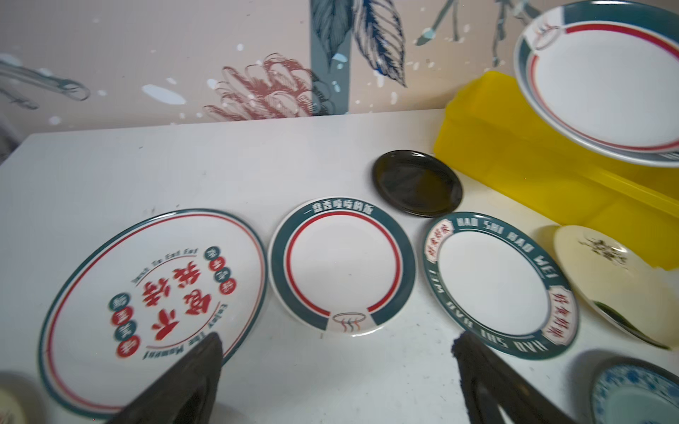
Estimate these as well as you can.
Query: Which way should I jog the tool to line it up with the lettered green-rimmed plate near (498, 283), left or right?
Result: right
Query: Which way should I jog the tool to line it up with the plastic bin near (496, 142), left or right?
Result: right
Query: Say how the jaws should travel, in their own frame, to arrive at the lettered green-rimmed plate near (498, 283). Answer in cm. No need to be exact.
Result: right: 21 cm / down: 13 cm / forward: 17 cm
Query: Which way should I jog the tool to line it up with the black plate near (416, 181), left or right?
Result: right
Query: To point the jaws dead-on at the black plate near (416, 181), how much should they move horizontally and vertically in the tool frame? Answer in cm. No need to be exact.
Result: right: 14 cm / down: 6 cm
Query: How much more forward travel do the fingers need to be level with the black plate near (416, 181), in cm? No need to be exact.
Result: approx. 32 cm
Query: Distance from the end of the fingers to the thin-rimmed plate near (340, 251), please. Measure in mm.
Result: approx. 224 mm
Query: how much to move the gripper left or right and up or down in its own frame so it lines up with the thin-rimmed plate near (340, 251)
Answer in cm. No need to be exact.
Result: right: 1 cm / down: 10 cm
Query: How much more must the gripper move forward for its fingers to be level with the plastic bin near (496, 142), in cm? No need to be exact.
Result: approx. 32 cm
